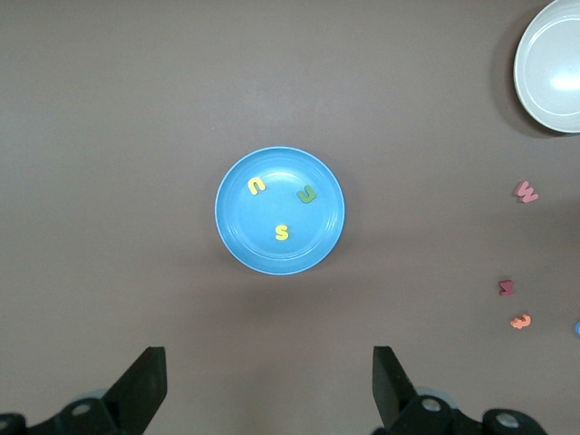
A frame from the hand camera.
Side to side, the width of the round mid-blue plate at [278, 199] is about 19.6 cm.
